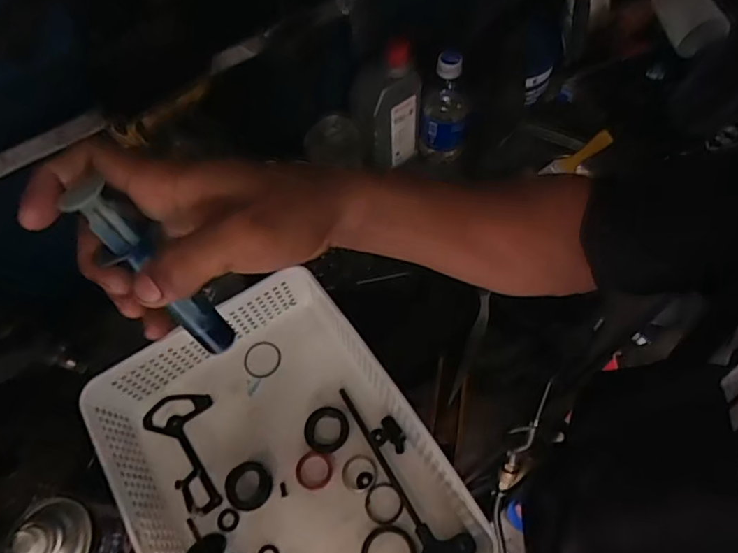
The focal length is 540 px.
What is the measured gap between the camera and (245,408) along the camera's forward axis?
1.873ft

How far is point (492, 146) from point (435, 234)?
427 mm

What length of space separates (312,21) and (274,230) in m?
0.37

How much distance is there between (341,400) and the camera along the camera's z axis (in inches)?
22.34

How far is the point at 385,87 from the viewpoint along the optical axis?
642 mm

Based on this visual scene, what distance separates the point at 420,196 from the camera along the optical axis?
329 millimetres

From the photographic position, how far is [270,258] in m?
0.26

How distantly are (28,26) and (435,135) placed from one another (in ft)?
1.49

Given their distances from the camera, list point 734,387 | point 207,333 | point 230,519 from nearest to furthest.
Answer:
point 734,387 < point 207,333 < point 230,519

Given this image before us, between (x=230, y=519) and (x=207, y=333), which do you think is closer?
(x=207, y=333)

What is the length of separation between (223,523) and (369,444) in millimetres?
156

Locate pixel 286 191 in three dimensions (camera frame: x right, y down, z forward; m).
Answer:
(-0.041, -0.042, 0.270)

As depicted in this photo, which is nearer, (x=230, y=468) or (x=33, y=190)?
(x=33, y=190)

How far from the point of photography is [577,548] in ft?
1.29

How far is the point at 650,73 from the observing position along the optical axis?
2.436 feet

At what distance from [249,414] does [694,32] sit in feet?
2.40

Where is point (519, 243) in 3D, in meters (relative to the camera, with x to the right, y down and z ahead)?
(0.100, -0.022, 0.357)

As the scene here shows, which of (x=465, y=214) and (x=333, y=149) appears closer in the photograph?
(x=465, y=214)

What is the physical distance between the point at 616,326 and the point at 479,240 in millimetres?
324

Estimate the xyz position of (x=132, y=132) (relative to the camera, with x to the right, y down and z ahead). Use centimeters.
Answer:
(-17.6, -10.7, 40.9)

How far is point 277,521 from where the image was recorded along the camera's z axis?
522 millimetres

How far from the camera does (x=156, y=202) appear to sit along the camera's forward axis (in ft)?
0.87

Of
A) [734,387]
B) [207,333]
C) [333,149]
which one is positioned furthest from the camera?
[333,149]
